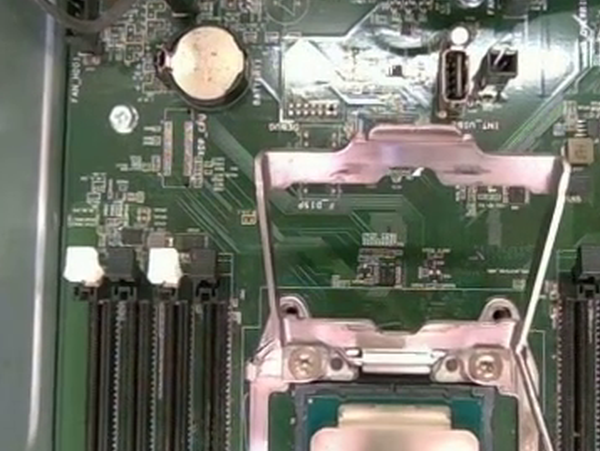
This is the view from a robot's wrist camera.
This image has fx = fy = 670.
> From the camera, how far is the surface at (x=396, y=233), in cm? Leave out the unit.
17.6
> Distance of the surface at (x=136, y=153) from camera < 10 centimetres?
No
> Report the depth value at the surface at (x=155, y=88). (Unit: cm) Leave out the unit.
18.6
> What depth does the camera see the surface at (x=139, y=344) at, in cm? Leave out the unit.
17.7
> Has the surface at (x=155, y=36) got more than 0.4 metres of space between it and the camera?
No
